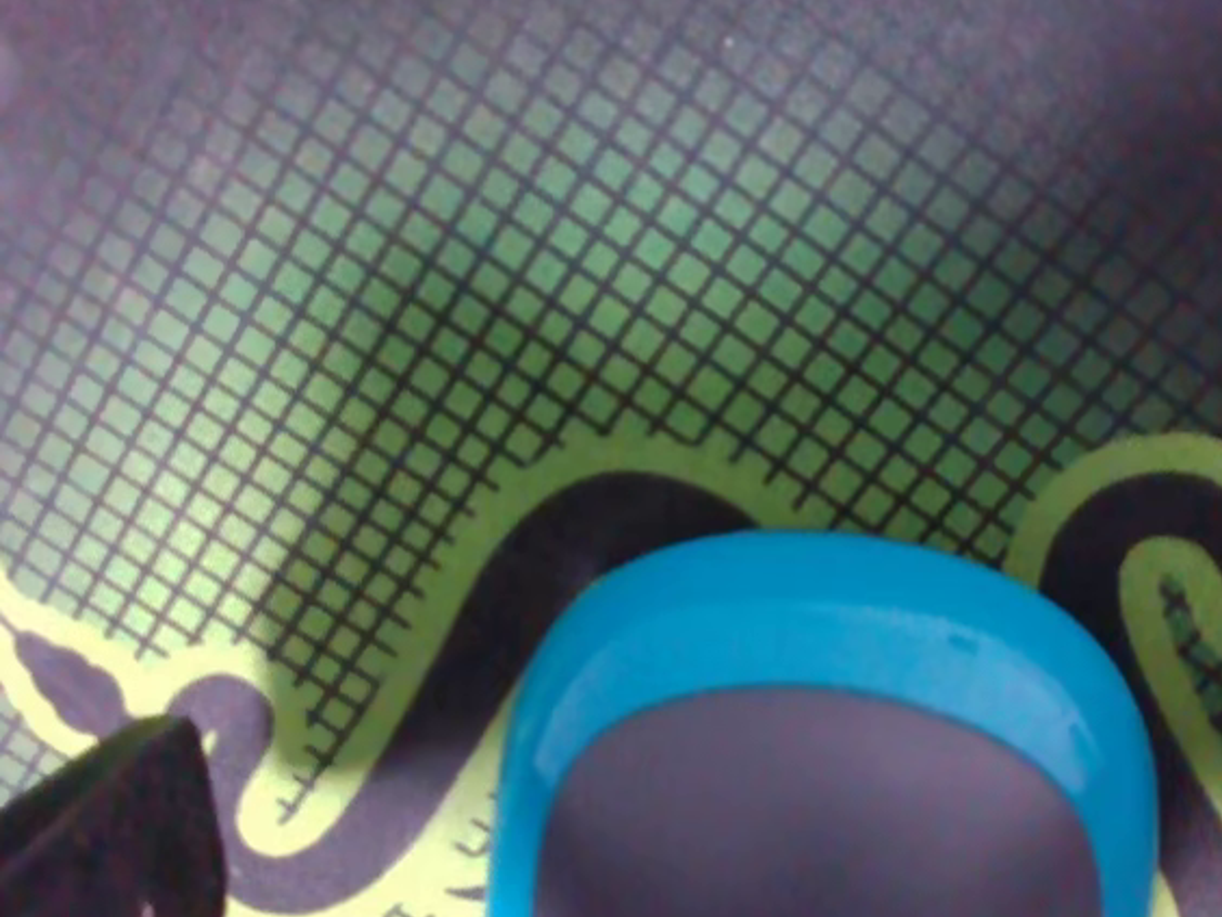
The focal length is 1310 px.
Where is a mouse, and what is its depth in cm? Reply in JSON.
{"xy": [807, 759], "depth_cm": 9.7}
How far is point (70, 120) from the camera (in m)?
0.12
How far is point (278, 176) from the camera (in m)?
0.12
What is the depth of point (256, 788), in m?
0.10
